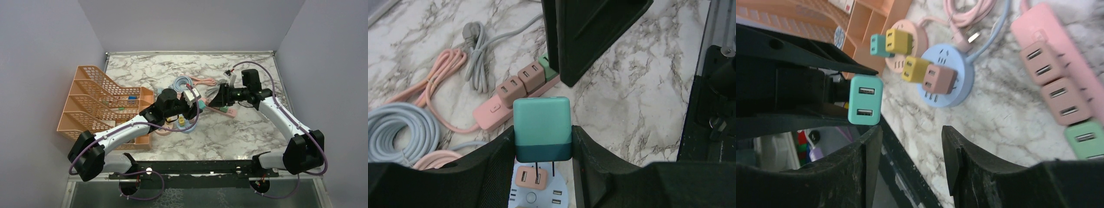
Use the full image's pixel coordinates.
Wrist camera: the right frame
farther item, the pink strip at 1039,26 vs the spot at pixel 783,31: the spot at pixel 783,31
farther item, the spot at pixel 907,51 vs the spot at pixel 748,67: the spot at pixel 907,51
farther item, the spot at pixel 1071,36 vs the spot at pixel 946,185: the spot at pixel 946,185
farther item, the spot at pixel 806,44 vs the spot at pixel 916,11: the spot at pixel 916,11
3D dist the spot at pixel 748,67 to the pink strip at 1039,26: 11.5 inches
